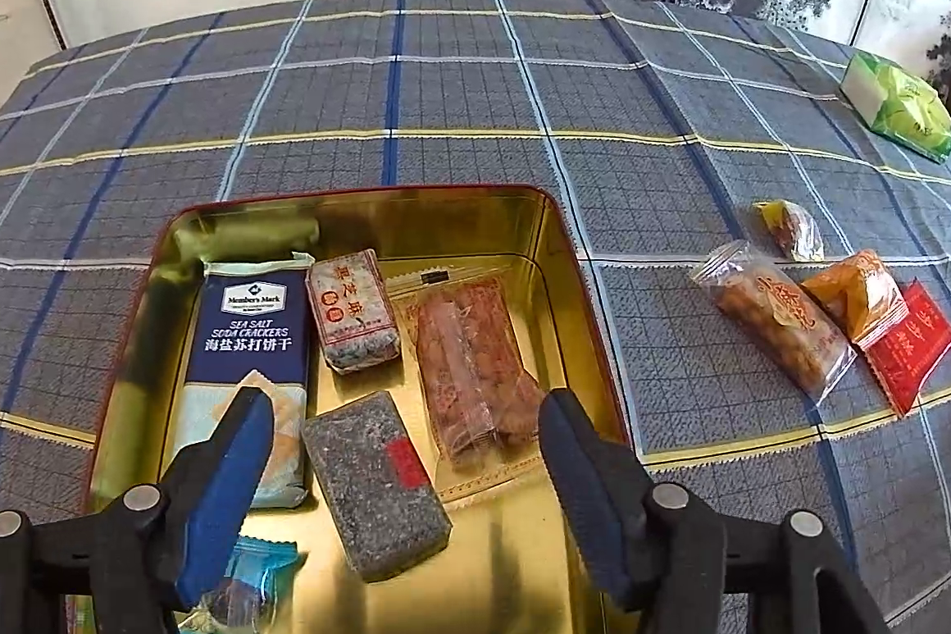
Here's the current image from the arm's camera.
To slide the navy soda cracker pack toward the centre of the photo, which side of it should I push, right or left?
Answer: left
After rotating the image 180 degrees, would the navy soda cracker pack be shown higher than the grey speckled block seen at (373, 485)?
Answer: no
Laying a cloth over one half of the frame, left or right, which half leaves the blue candy seen at (247, 603) uncovered?
Answer: right
